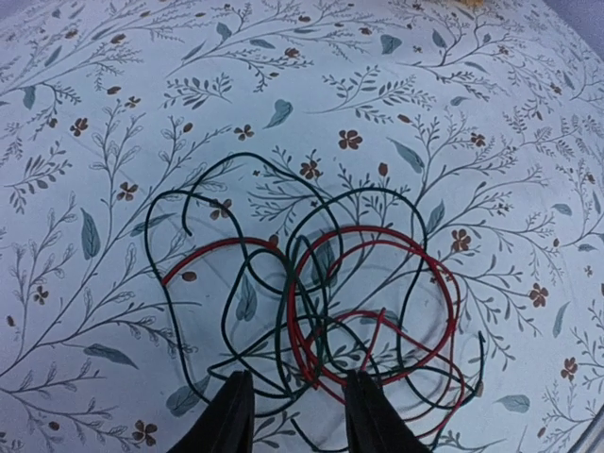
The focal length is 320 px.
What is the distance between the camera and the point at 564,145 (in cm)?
22.7

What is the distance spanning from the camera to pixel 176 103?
20.6 cm

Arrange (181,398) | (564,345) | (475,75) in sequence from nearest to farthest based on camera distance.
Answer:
(181,398) < (564,345) < (475,75)

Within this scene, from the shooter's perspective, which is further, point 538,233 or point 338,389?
point 538,233

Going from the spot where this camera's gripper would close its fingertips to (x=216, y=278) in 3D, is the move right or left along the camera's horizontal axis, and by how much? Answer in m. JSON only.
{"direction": "left", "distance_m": 0.044}

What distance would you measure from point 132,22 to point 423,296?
339 mm

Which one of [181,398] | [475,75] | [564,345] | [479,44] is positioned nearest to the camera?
[181,398]

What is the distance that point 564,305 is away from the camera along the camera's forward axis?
0.561 feet

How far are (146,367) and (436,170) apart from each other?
0.21 metres

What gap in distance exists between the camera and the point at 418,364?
146 mm

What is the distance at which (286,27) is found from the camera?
0.799 feet

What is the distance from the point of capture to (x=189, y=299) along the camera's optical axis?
0.523ft

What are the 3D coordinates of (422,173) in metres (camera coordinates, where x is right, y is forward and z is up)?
(0.080, 0.198, 0.032)

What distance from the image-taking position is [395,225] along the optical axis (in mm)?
183

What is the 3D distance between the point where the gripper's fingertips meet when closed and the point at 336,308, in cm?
7.3

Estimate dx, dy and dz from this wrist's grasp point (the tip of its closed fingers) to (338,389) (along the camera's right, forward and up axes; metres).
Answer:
(0.020, 0.054, -0.033)

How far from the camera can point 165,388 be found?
14.1 centimetres

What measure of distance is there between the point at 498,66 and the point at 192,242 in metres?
0.32

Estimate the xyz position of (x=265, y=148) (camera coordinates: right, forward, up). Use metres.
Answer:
(-0.021, 0.196, 0.046)

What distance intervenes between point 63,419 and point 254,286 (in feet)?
0.47

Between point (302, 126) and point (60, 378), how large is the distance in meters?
0.22

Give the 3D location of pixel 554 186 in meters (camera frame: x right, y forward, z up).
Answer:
(0.211, 0.207, 0.029)

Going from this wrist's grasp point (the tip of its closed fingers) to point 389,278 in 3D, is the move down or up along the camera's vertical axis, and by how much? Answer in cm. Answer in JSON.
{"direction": "up", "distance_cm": 2.0}

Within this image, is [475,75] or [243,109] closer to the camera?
[243,109]

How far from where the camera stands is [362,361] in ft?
0.49

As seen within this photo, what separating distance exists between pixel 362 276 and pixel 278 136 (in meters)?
0.10

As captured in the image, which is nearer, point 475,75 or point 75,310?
point 75,310
